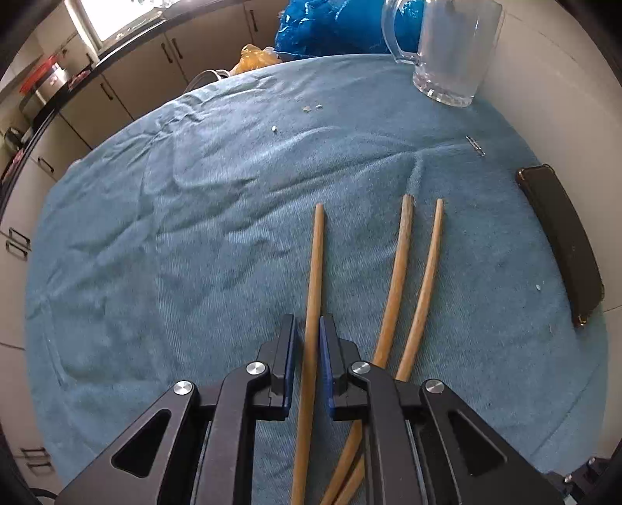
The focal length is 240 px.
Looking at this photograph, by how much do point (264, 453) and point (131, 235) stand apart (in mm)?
188

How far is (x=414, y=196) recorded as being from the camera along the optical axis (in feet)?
0.493

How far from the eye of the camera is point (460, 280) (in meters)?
0.129

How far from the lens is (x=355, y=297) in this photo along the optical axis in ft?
0.431

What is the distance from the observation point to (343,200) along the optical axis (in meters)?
0.152

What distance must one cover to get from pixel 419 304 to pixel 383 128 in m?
0.147

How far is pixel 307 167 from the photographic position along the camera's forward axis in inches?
6.44

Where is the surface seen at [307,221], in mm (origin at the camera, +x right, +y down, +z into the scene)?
(-1, -24, 149)

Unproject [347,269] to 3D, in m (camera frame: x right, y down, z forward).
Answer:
(0.022, 0.006, 0.137)

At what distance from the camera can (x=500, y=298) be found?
122 millimetres

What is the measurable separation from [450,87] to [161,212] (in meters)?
0.313

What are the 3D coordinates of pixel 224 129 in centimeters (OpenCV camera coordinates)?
(-7.9, -12.1, 18.8)

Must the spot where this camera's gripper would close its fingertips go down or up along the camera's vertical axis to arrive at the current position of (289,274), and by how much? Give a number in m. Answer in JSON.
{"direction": "up", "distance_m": 0.026}

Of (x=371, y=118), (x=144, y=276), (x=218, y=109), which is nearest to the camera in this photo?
(x=144, y=276)

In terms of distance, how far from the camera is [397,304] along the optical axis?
0.125 metres

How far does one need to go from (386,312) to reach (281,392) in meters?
0.076

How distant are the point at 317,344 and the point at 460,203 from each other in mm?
139

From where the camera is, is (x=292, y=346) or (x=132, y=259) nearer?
(x=292, y=346)

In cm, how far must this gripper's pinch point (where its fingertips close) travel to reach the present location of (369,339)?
3.5

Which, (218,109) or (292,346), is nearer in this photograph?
(292,346)

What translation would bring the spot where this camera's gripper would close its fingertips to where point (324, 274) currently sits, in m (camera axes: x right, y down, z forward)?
(0.009, -0.027, 0.006)

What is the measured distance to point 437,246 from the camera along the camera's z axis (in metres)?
0.134

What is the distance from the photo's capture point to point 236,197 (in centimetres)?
15.9

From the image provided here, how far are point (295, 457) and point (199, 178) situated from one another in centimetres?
20.5

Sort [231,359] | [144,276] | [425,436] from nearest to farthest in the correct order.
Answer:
[425,436], [231,359], [144,276]

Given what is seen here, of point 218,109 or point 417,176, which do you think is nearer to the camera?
point 417,176

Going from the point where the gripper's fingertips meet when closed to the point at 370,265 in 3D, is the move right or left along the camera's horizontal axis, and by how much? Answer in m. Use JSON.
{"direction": "right", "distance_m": 0.036}
